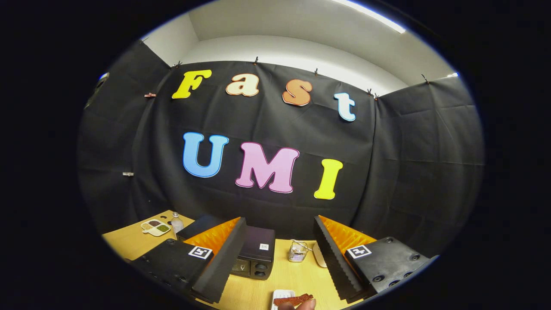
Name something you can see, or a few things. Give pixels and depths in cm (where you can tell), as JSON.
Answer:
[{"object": "wire basket", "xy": [298, 251]}, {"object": "toaster oven", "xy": [253, 252], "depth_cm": 34.2}]

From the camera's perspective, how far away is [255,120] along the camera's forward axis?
82.4 cm

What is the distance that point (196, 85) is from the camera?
0.770 meters

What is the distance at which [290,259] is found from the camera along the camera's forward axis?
0.483 meters

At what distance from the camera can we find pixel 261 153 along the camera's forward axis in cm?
82.5

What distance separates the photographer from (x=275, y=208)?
2.714ft

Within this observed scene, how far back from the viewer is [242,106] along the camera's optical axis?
0.814 metres

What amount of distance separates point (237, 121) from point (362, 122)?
0.879 meters

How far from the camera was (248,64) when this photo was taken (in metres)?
0.814

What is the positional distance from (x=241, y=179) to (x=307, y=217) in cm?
50.6

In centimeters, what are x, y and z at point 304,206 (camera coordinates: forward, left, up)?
(84.8, -16.4, -33.2)

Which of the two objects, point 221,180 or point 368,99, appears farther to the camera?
point 368,99

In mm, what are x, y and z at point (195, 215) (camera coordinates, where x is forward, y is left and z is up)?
(767, 570, -431)

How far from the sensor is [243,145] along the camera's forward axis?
81.5cm

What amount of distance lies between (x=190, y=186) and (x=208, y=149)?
0.994ft

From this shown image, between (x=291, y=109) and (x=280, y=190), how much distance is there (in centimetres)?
58.6
